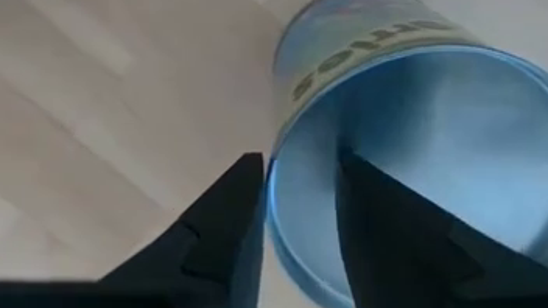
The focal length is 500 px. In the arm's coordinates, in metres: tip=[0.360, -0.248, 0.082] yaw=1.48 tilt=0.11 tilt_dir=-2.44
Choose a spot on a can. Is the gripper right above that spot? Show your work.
Can: pixel (444, 108)
Going straight down, the gripper lands at: (297, 173)
Offset right in the picture ≈ 0.031 m
Offset up in the picture ≈ 0.014 m
Picture right, in the arm's axes = (cos(yaw), sin(yaw)) = (cos(1.48), sin(1.48)) = (0.091, 0.996)
Picture up, in the arm's axes = (-sin(yaw), cos(yaw)) = (-0.996, 0.091)
Move = offset right * picture right + offset up * picture up = 0.031 * (0.091, 0.996) + 0.014 * (-0.996, 0.091) = (-0.011, 0.032) m
Target = tip + move = (0.360, -0.248) + (-0.011, 0.032) = (0.349, -0.216) m
Distance to move = sqrt((-0.011)^2 + 0.032^2) = 0.034 m
Lined up (within 0.02 m)? 0.034 >= 0.02, so no
